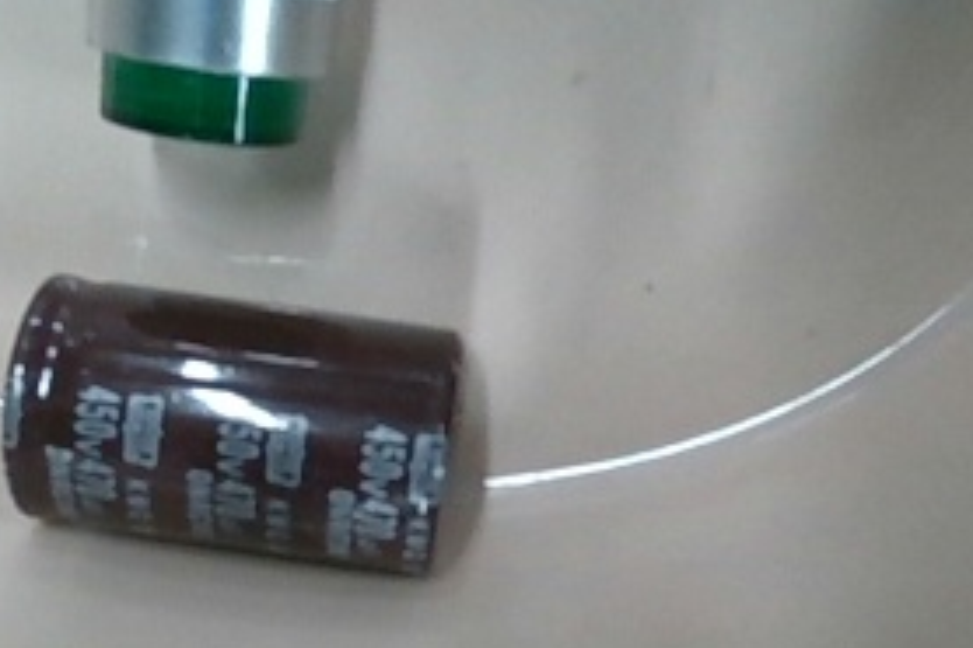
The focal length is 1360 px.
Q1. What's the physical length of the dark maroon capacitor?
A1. 5.1 cm end to end.

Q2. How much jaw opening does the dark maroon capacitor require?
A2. Around 2.8 cm across.

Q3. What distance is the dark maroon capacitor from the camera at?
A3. Around 15.4 cm.

